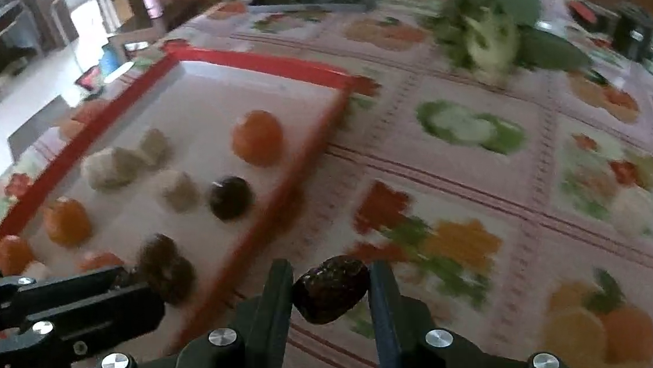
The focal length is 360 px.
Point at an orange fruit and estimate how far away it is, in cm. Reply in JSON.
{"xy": [256, 134], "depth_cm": 22.3}
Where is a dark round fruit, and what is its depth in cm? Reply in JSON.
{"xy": [333, 287], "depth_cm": 11.1}
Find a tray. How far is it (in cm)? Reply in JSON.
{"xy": [191, 95], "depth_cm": 30.9}
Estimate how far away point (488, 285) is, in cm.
17.0
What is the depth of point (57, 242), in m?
0.194
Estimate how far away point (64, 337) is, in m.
0.078
